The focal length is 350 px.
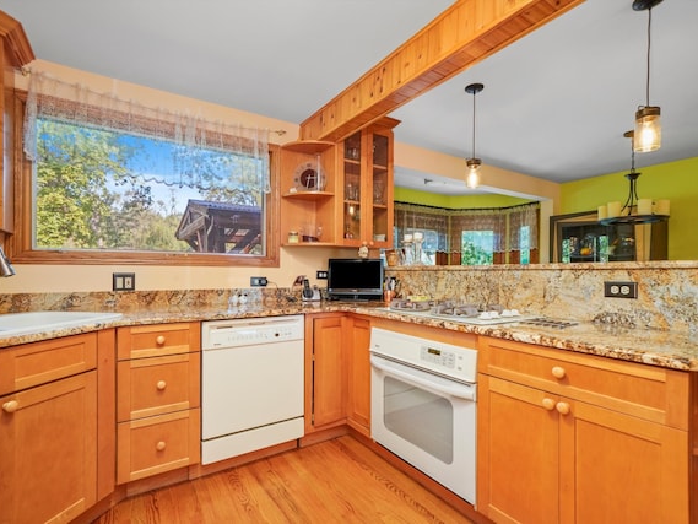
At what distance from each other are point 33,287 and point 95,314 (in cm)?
44

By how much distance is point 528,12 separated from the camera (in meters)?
1.28

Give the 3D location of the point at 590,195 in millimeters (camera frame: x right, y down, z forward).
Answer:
(3251, -889, 4683)

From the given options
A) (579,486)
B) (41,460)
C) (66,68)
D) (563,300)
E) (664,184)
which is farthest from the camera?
(664,184)

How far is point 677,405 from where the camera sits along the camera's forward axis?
0.94 m

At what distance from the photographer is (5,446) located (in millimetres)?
1289

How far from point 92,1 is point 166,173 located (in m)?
1.00

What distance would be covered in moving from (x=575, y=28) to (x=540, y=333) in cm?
159

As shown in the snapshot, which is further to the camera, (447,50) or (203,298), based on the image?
(203,298)

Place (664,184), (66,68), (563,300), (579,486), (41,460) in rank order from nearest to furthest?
(579,486), (41,460), (563,300), (66,68), (664,184)

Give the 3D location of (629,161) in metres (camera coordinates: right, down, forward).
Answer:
(3.25, -1.16, 4.02)

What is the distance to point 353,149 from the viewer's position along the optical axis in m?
2.80

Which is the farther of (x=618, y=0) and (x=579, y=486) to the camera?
(x=618, y=0)

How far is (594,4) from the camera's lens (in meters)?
1.62

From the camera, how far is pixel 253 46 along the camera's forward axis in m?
1.90

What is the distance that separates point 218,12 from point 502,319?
6.37ft

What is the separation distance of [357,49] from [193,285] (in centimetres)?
179

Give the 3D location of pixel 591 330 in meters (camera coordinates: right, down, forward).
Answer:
(0.96, 0.27, 1.37)

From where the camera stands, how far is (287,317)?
2.17 metres

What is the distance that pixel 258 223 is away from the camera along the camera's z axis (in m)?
2.78

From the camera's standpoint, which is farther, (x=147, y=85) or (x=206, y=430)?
(x=147, y=85)

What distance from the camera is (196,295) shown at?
7.94ft

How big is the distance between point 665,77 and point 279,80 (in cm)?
249
